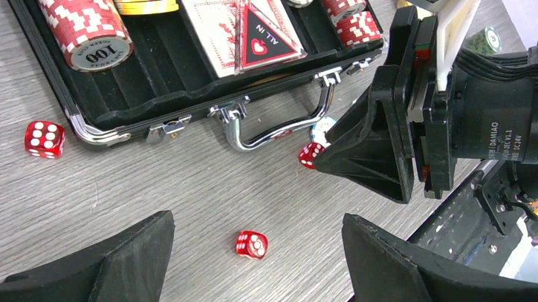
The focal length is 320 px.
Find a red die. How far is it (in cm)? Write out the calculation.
Location: (44, 137)
Opposite edges: (41, 157), (47, 121)
Span in pixels = √((47 - 41)² + (157 - 121)²) = 36 px
True span ≈ 2.1 cm
Depth = focal length · true span / span in pixels = 320 · 2.1 / 36 = 18.7 cm
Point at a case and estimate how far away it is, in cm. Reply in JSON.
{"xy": [123, 114], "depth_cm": 18.5}
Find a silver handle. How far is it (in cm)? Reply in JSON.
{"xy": [230, 111], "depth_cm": 22.6}
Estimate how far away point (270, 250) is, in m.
0.25
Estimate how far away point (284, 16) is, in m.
0.28
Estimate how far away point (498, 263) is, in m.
0.39
